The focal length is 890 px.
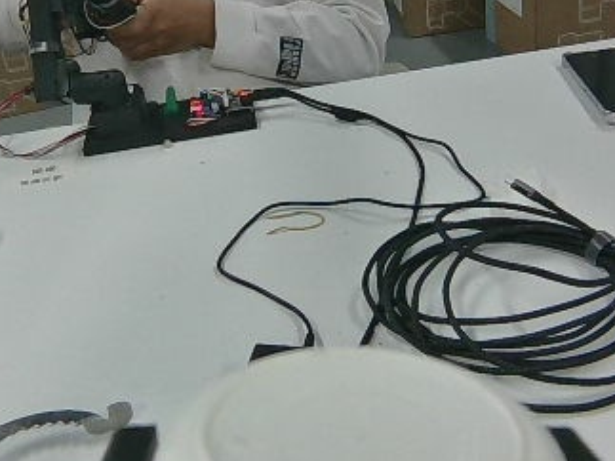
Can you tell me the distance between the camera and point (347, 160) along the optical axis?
2.965ft

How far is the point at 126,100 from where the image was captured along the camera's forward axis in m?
0.978

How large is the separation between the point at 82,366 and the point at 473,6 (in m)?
2.468

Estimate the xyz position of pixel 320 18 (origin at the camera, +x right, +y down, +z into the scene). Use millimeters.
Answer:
(19, -300, 1235)

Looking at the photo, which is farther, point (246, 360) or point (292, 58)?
point (292, 58)

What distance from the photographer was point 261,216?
83.8 cm

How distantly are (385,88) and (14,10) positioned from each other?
1.993 ft

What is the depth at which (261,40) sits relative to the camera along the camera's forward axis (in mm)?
1189

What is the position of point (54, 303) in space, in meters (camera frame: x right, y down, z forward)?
(-0.217, 0.063, 0.762)

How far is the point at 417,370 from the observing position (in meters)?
0.148

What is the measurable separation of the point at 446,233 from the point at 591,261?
4.66 inches

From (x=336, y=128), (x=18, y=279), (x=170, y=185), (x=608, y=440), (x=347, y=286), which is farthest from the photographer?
(x=336, y=128)

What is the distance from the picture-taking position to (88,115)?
104.9 cm

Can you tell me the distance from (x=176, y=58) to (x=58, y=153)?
27.1 cm

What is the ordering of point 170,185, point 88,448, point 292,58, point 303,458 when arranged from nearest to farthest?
point 303,458 < point 88,448 < point 170,185 < point 292,58

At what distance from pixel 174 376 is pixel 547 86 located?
551mm

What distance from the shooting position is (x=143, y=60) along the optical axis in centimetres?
117.7

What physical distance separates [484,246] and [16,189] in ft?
1.631

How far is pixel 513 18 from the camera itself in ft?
8.684

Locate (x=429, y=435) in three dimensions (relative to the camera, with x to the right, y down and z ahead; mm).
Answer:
(18, 29, 132)

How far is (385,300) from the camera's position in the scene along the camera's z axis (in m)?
0.701

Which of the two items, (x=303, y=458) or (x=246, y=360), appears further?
(x=246, y=360)

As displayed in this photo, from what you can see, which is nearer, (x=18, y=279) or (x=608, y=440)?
(x=608, y=440)
